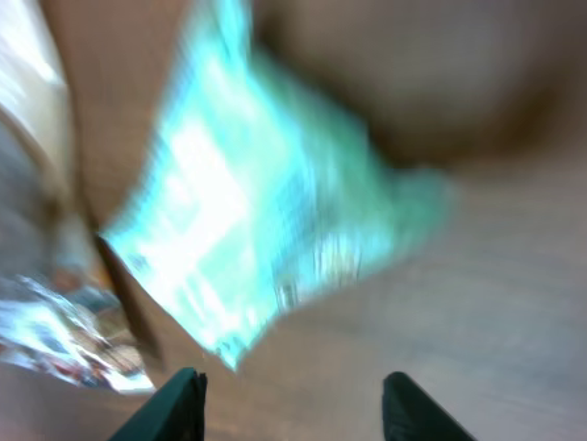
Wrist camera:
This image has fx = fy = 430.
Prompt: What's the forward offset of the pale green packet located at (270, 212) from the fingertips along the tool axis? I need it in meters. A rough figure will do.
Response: Measured along the approach axis, the fingertips are short of the pale green packet located at (270, 212) by 0.04 m.

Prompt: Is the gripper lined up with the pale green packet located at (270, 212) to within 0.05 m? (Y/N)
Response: Y

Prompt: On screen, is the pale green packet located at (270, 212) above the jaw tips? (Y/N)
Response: Y.

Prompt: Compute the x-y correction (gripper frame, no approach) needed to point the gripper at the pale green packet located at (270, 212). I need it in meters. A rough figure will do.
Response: The in-plane displacement from the gripper axis to the pale green packet located at (270, 212) amounts to 0.01 m left and 0.03 m up.

